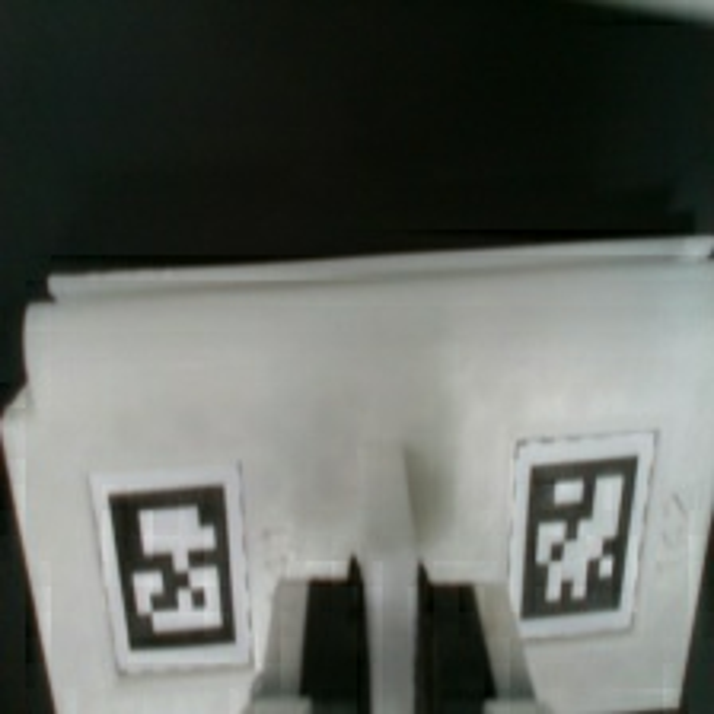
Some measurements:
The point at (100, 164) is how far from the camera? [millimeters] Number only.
97
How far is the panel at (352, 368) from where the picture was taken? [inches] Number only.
4.2
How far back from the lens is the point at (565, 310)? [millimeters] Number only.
107
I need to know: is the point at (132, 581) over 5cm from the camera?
Yes.
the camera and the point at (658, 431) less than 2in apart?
No.
